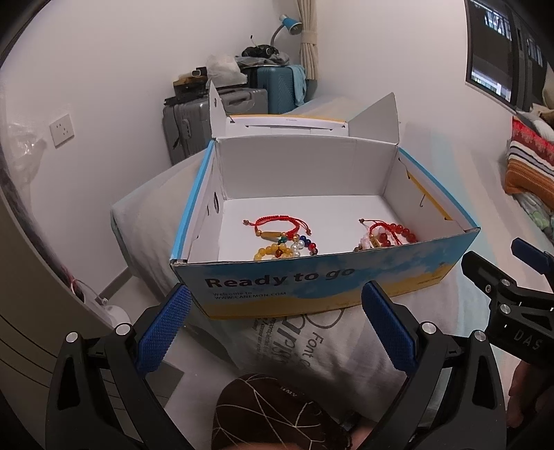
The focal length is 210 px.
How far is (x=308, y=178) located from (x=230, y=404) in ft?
1.341

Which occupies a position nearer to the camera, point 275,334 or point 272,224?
point 275,334

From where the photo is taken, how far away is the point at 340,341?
0.222 m

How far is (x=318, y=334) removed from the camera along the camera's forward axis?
23.1 cm

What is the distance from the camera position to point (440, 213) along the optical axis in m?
0.247

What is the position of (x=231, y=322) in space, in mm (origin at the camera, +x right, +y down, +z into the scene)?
(-59, 130, 265)

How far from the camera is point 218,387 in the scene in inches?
22.62

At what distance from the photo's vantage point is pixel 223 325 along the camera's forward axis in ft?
0.901

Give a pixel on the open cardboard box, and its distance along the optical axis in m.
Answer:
[322,280], 0.179 m

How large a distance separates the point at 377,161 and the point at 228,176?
0.274 meters

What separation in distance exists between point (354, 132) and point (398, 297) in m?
0.449

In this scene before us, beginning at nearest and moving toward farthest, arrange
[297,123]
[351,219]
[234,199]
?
[351,219], [234,199], [297,123]

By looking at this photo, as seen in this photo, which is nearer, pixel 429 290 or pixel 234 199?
pixel 429 290

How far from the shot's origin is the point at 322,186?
0.383m

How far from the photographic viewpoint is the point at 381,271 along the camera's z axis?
0.600ft

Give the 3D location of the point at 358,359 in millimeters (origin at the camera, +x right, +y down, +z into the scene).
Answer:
(100, 159, 206)

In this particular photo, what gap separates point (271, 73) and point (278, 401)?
3.882 ft

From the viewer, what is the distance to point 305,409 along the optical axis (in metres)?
0.245

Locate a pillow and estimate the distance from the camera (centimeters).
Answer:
(312, 350), 22.9 centimeters
